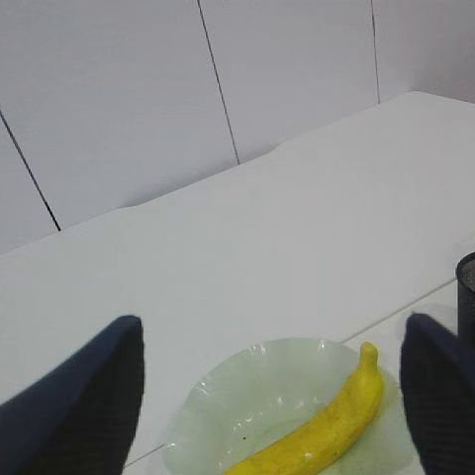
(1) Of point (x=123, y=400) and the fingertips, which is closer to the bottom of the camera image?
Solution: Point (x=123, y=400) is nearer the bottom of the camera image than the fingertips.
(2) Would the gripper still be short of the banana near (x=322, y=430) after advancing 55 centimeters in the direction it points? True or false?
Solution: False.
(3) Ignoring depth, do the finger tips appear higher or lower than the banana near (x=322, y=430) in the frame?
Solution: The finger tips are higher in the frame.
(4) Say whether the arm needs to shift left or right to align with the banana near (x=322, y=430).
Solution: Right, that's it.
